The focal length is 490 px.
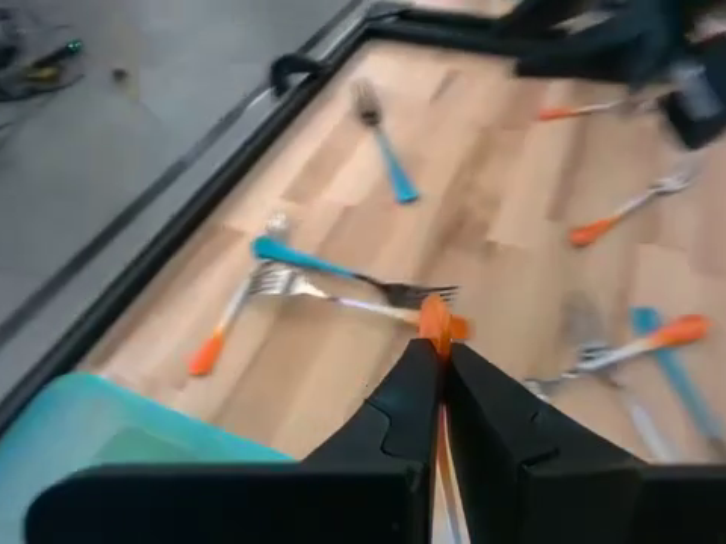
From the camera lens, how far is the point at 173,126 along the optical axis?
2150 mm

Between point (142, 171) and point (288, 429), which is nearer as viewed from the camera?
point (288, 429)

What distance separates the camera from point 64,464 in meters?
0.338

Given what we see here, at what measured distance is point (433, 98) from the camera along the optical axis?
0.603 m

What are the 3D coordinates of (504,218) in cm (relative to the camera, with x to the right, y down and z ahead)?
(13.7, -5.2, 46.7)

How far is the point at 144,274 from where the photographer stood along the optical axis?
460 mm

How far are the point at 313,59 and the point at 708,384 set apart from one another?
0.553 meters

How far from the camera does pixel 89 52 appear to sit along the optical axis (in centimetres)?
263.4

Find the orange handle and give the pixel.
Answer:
(433, 321)

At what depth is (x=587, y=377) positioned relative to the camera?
35.5cm

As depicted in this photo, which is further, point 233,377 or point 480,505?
point 233,377

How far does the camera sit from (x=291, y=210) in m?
0.505

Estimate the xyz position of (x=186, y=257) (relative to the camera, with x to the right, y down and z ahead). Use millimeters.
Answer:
(-167, -14, 479)

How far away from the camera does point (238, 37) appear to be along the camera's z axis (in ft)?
8.525

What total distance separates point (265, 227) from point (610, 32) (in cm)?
34.2

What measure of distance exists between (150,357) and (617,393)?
1.207ft

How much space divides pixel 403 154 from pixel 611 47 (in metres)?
0.296

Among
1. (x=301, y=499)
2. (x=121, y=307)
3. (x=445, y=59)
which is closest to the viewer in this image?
(x=301, y=499)
